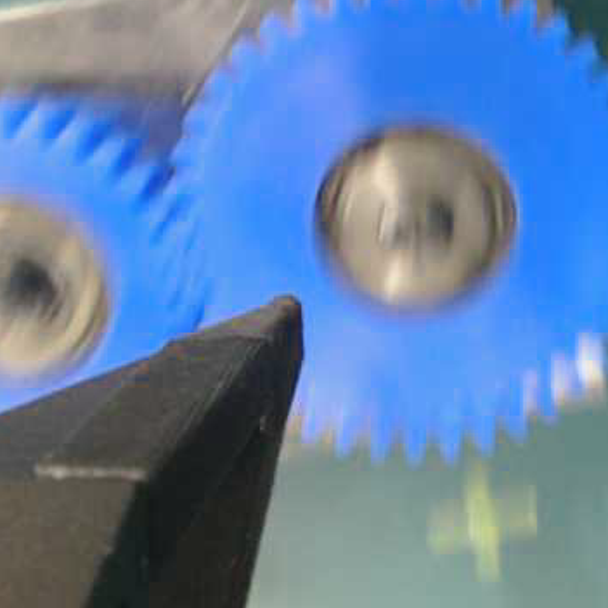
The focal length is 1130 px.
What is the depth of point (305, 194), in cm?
18.6
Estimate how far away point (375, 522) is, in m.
0.268
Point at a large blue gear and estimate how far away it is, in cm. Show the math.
Position in the image: (343, 70)
Endpoints: (268, 17), (565, 385)
Size in pixels = √((565 − 268)² + (385 − 17)²) = 473 px
Actual size ≈ 7.9 cm
Depth = focal length × actual size ÷ size in pixels = 1130 × 7.9 ÷ 473 = 18.9 cm
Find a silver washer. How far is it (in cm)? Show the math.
Position in the image: (416, 208)
Endpoints: (346, 272), (486, 156)
Size in pixels = √((486 − 346)² + (272 − 156)²) = 182 px
Actual size ≈ 3.0 cm
Depth = focal length × actual size ÷ size in pixels = 1130 × 3.0 ÷ 182 = 18.6 cm
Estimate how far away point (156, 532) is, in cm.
9.7
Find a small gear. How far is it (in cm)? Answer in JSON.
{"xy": [35, 264], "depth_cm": 18.7}
